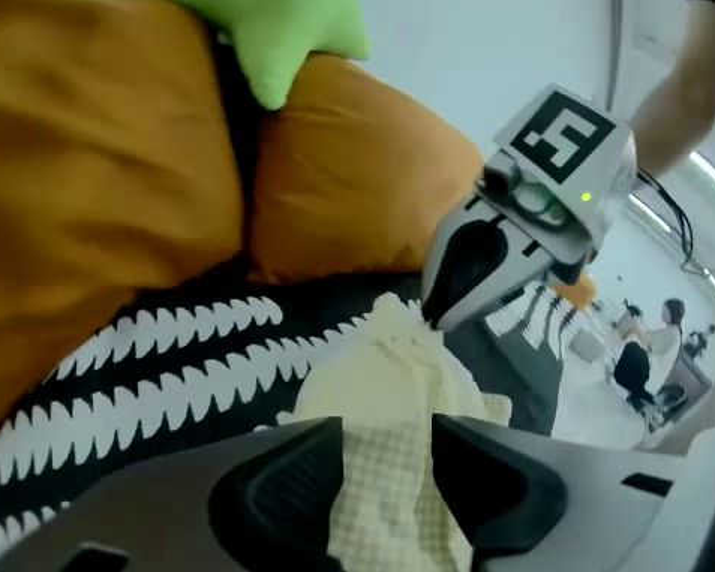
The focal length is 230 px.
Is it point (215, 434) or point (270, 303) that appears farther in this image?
point (270, 303)

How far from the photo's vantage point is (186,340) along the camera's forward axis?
0.166 meters

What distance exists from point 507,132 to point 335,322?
0.233 meters

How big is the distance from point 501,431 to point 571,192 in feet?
0.422

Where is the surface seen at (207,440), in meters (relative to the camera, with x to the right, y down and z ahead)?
(-0.103, 0.099, 0.118)

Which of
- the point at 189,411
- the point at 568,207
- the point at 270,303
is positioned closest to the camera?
the point at 568,207

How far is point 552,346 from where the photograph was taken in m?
0.374

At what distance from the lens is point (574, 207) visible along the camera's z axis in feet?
0.290

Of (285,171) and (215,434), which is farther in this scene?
(285,171)

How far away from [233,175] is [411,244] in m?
0.250

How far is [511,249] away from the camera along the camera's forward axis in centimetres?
13.7

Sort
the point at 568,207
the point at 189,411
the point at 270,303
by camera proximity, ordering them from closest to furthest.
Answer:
the point at 568,207
the point at 189,411
the point at 270,303

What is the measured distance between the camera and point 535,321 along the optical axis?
1.381 ft

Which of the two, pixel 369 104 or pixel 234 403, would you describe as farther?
pixel 369 104

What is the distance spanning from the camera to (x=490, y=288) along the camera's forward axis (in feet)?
0.463

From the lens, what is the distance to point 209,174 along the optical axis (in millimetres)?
194

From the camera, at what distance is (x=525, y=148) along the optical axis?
113 millimetres

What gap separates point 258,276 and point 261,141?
0.171 metres

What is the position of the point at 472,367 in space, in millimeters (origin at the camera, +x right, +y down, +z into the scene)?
(145, 103, 251)

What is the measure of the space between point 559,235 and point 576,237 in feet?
0.035

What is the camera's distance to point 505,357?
28.3 cm

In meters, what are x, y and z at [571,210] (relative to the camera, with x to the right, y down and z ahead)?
(0.116, -0.046, 0.091)

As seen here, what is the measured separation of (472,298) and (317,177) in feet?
0.721
